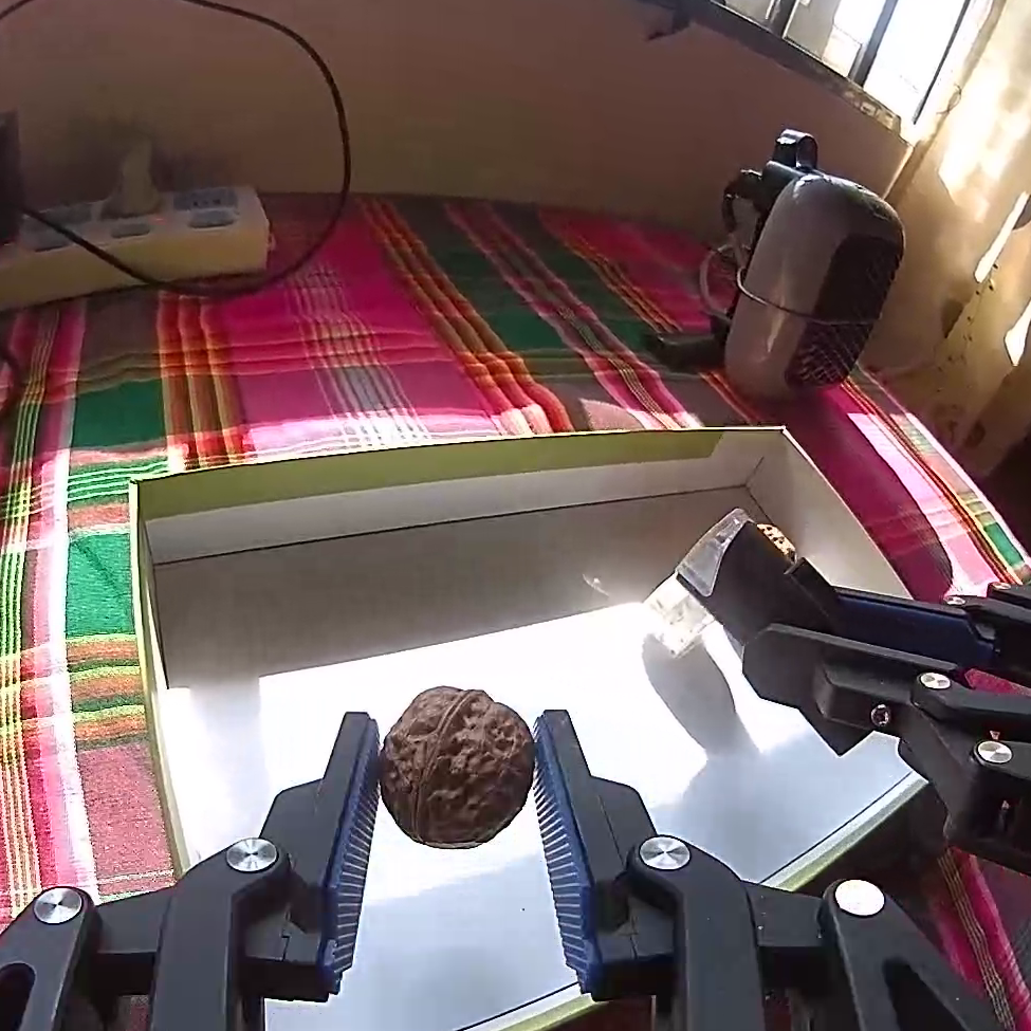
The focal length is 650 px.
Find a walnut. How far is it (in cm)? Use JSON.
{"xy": [459, 765], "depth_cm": 10.6}
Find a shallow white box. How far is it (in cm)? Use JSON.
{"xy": [454, 482], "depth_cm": 20.1}
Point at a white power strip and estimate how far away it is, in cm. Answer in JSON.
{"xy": [52, 255], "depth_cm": 24.5}
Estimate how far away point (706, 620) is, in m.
0.190
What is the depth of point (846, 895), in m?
0.064
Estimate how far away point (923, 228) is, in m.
0.529
